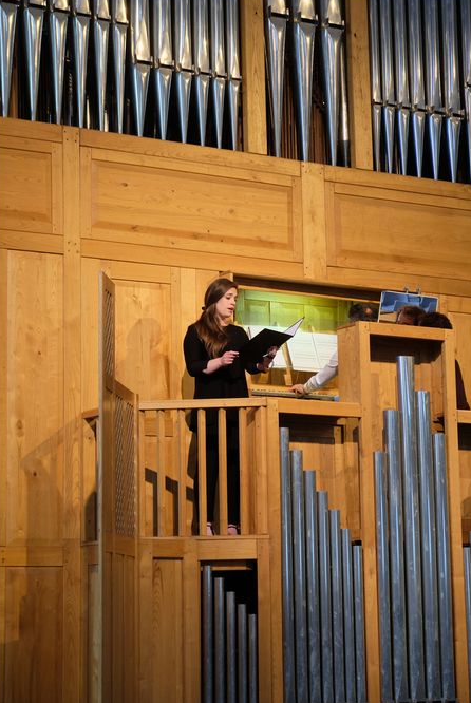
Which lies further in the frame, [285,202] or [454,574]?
[285,202]

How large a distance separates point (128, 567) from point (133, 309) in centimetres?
256

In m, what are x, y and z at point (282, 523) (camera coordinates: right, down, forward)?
(0.24, 0.88, 10.02)

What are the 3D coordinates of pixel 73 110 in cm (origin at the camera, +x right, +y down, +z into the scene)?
(-102, -152, 1235)

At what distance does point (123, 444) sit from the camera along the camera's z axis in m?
9.86

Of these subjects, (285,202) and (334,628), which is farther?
(285,202)

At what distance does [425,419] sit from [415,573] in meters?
0.86

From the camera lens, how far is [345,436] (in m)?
11.0

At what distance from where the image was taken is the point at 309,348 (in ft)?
41.4

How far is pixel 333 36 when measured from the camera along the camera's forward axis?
44.0 feet

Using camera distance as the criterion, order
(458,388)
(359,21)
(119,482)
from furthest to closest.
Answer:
(359,21) > (458,388) > (119,482)

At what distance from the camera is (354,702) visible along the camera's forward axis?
999cm

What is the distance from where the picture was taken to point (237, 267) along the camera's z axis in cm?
1239

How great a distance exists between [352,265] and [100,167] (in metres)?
1.96

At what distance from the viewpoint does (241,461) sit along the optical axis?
33.1 ft

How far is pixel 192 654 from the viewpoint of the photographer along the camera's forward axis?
31.6ft

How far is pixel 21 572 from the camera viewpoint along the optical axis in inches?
425

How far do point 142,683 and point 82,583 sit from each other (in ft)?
4.81

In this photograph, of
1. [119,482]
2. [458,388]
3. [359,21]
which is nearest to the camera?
[119,482]

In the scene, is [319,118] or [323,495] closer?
[323,495]

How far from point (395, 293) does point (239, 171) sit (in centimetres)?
165

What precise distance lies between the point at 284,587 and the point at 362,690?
2.27ft

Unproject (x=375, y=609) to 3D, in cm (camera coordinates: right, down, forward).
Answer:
(73, 134, 1019)
